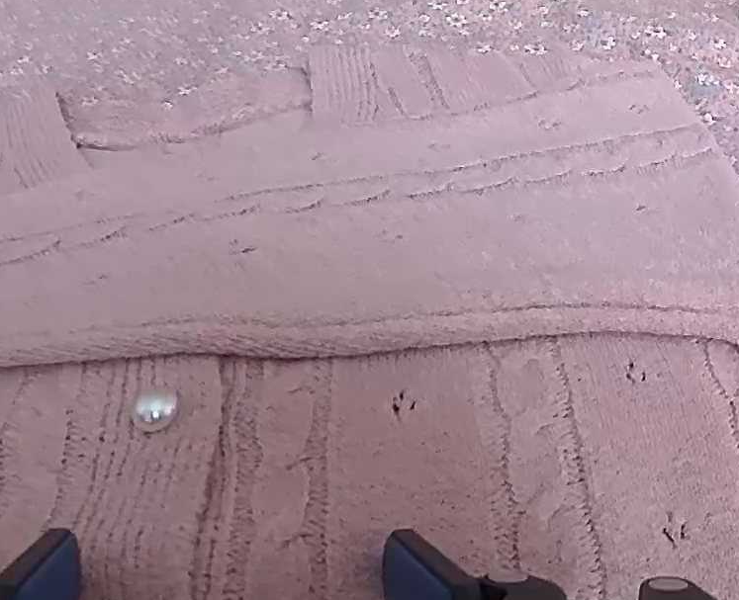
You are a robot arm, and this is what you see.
Quick one: depth of pixel (392, 238)?
approx. 26 centimetres

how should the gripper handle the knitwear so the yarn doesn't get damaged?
grip gently, don't snag the knit

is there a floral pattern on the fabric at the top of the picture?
yes, the fabric up there has lots of little flowers on it.

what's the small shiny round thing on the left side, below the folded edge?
a pearly button

If you measured from the camera, would pixel (6, 163) or the point at (418, 15) be closer?
pixel (6, 163)

